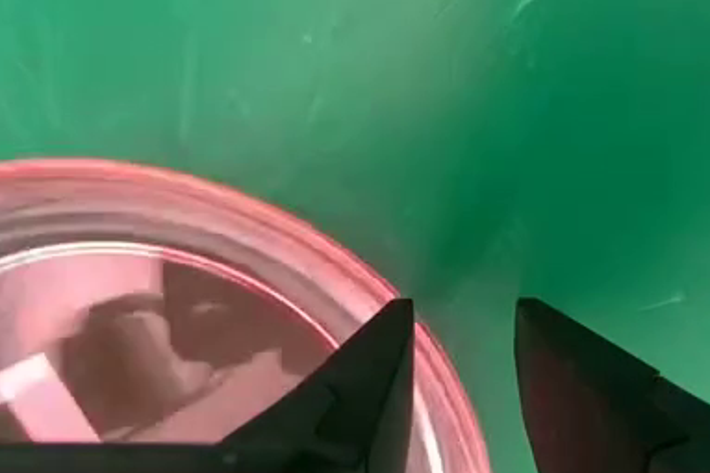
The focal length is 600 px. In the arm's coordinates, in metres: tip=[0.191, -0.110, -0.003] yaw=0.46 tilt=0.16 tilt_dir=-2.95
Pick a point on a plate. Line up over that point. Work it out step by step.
Plate: at (86, 340)
Spot straight below the gripper: (466, 291)
Offset right in the image ≈ -0.084 m
Offset up in the image ≈ -0.015 m
Image right, in the arm's axes = (cos(yaw), sin(yaw)) = (cos(0.46), sin(0.46)) = (0.896, 0.444)
Image up, in the arm's axes = (-sin(yaw), cos(yaw)) = (-0.444, 0.896)
Move = offset right * image right + offset up * image up = -0.084 * (0.896, 0.444) + (-0.015) * (-0.444, 0.896) = (-0.069, -0.051) m
New position = tip + move = (0.191, -0.110) + (-0.069, -0.051) = (0.122, -0.161) m
Distance to move = sqrt((-0.069)^2 + (-0.051)^2) = 0.086 m
Lined up to begin with (within 0.02 m)? 0.086 >= 0.02, so no
